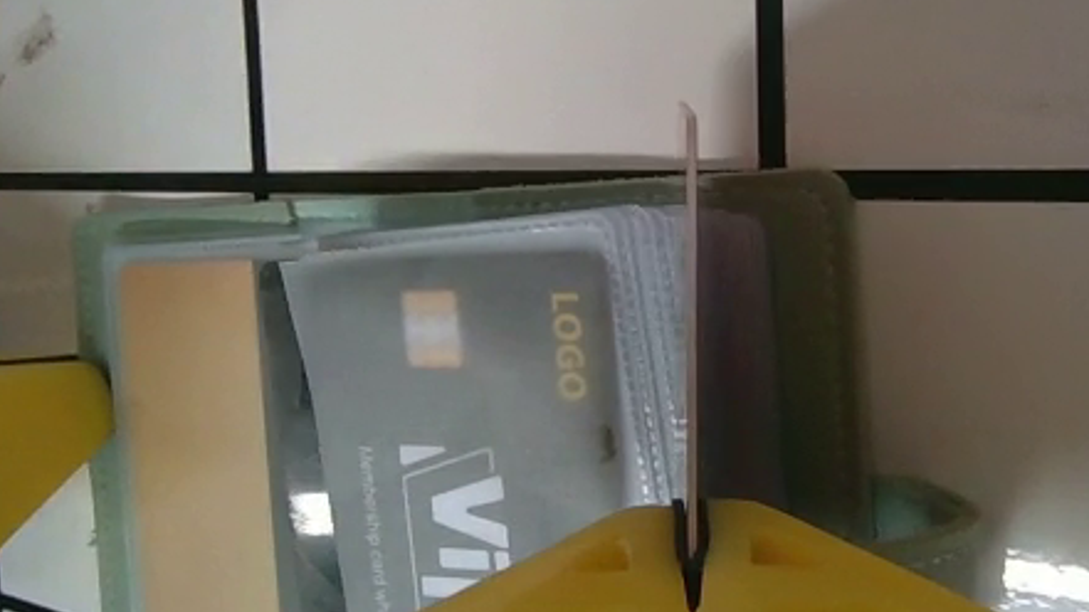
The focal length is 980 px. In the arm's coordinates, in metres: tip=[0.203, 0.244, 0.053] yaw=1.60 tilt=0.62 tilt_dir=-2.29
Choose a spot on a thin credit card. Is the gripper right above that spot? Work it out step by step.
Thin credit card: at (463, 376)
Where the gripper would land: (832, 448)
Gap right in the picture: about -0.049 m
Gap up in the picture: about 0.008 m
Picture right, in the arm's axes = (cos(yaw), sin(yaw)) = (cos(1.60), sin(1.60)) = (-0.029, 1.000)
Picture up, in the arm's axes = (-sin(yaw), cos(yaw)) = (-1.000, -0.029)
Move = gap right * picture right + gap up * picture up = -0.049 * (-0.029, 1.000) + 0.008 * (-1.000, -0.029) = (-0.007, -0.049) m
Goal = tip + move = (0.203, 0.244) + (-0.007, -0.049) = (0.196, 0.195) m
Length of the move = sqrt((-0.007)^2 + (-0.049)^2) = 0.049 m
Lined up (within 0.02 m)? 0.049 >= 0.02, so no
